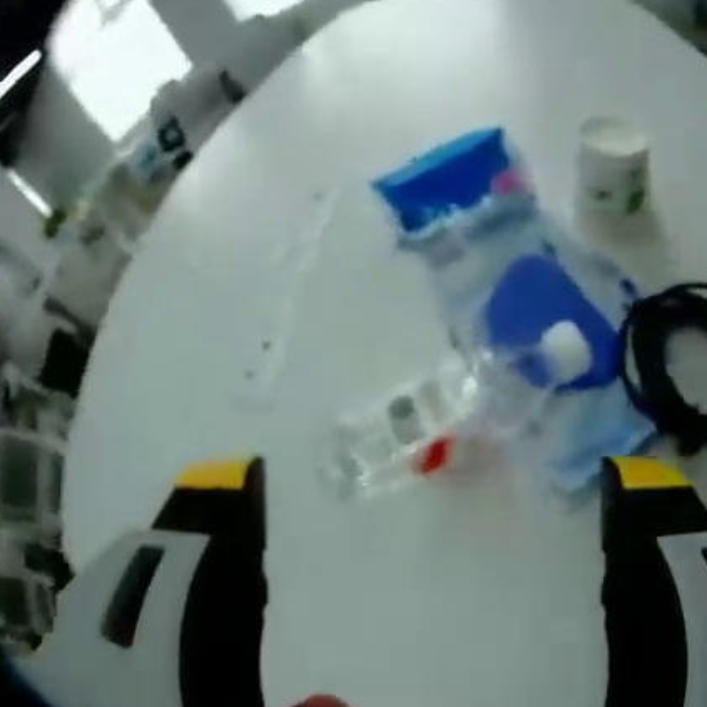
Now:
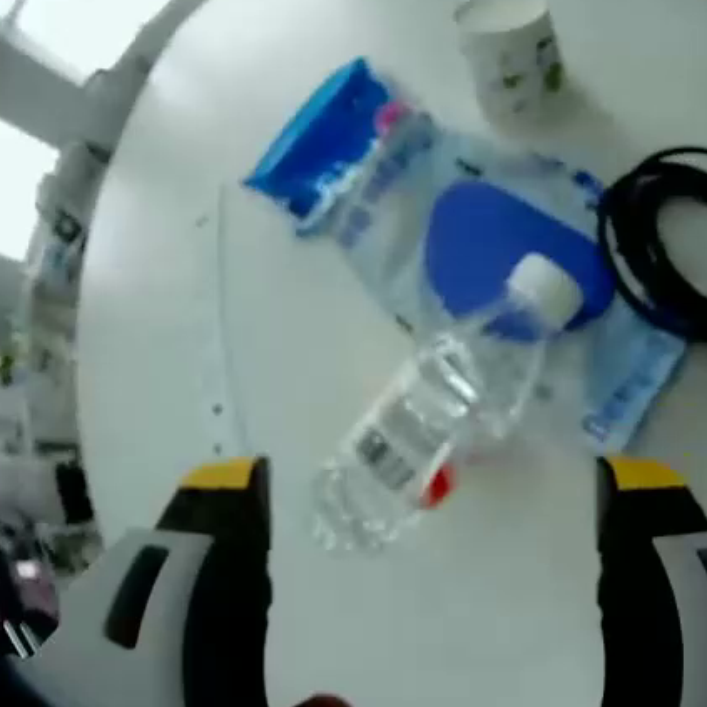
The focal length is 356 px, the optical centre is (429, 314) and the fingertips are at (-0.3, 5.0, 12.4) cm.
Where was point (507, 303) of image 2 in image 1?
[535, 351]
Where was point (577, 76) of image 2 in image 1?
[656, 200]
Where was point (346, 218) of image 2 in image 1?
[443, 246]
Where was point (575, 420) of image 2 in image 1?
[551, 456]
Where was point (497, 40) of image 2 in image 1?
[601, 160]
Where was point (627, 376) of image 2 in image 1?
[602, 438]
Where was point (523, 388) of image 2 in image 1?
[522, 419]
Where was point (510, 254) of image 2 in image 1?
[552, 318]
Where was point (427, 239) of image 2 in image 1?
[496, 285]
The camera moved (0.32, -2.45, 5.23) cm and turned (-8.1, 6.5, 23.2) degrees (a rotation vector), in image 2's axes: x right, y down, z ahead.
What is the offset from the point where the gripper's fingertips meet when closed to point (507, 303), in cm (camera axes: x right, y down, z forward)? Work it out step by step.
Match in image 1: (535, 351)
Lens distortion: small
Without the rotation = (535, 351) rotated by (8.1, -6.5, -23.2) degrees = (489, 266)
Parallax in y = 266 - 303 = -37 px
Pixels from centre = 266 - 314 = -48 px
Depth = (focal length * move down - pixels from centre * move ahead) / parallax = (356 * (-2.45) - (-48) * 5.23) / (-37) = (-872.2 - (-251.04)) / (-37) = -621.16 / (-37) = 16.8 cm
Right of the camera = (x - centre x) * depth / focal length = (507 - 429) * 16.8 / 356 = 3.7 cm
Down from the camera = (y - centre y) * depth / focal length = (303 - 314) * 16.8 / 356 = -0.5 cm
From the fingertips = (right, down, depth) - fingertips = (3.7, -0.5, 16.8) - (-0.3, 5.0, 12.4) = (4.0, -5.5, 4.4) cm
Between the fingers? no
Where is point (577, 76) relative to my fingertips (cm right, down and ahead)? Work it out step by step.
Match in image 1: (656, 200)
Lens distortion: too large to triangulate
Depth ≈ 19.6 cm
Right of the camera ≈ 10.6 cm
Down from the camera ≈ -17.0 cm
From the fingertips = (right, down, depth) - fingertips = (10.6, -17.0, 19.6) - (-0.3, 5.0, 12.4) = (10.9, -22.0, 7.2) cm
Between the fingers? no
